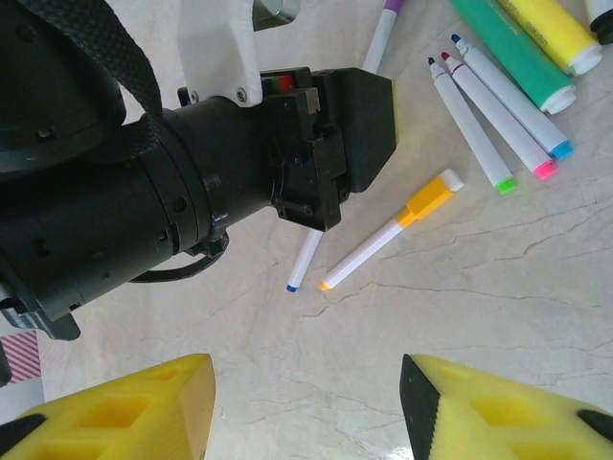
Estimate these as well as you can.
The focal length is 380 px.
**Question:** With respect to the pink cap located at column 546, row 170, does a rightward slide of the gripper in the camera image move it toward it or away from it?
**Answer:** toward it

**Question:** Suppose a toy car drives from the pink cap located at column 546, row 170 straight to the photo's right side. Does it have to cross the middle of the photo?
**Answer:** no

